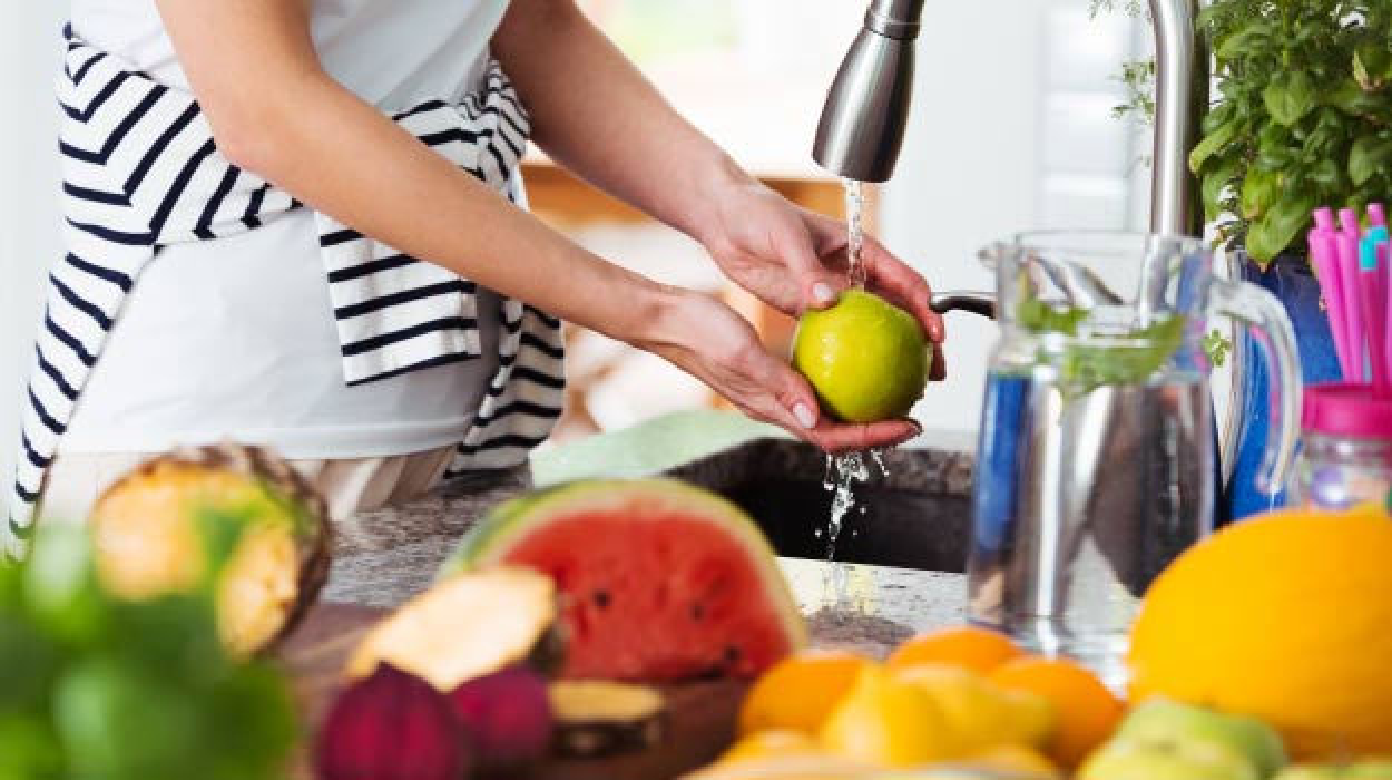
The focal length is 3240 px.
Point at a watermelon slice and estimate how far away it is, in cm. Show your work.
Location: (649, 578)
Edges: (484, 520), (805, 631)
Size in pixels = √((805 - 484)² + (631 - 520)²) = 340 px
Physical size ≈ 16.8 cm
Distance = focal length × physical size / size in pixels = 3240 × 16.8 / 340 = 160.1 cm
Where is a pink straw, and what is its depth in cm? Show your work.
Location: (1350, 290)
Edges: (1344, 210), (1357, 379)
Size in pixels = √((1357 - 1344)² + (379 - 210)²) = 169 px
Physical size ≈ 9.5 cm
Distance = focal length × physical size / size in pixels = 3240 × 9.5 / 169 = 182.1 cm
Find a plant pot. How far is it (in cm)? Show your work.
Location: (1255, 375)
Edges: (1237, 518), (1301, 257)
Size in pixels = √((1301 - 1237)² + (518 - 257)²) = 269 px
Physical size ≈ 17.5 cm
Distance = focal length × physical size / size in pixels = 3240 × 17.5 / 269 = 210.8 cm
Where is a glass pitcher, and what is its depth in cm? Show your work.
Location: (1105, 433)
Edges: (1043, 651), (1159, 237)
Size in pixels = √((1159 - 1043)² + (651 - 237)²) = 430 px
Physical size ≈ 23.5 cm
Distance = focal length × physical size / size in pixels = 3240 × 23.5 / 430 = 177.1 cm
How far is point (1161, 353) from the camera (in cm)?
175.3
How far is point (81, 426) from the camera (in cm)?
248.6
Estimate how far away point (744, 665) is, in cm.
159.1
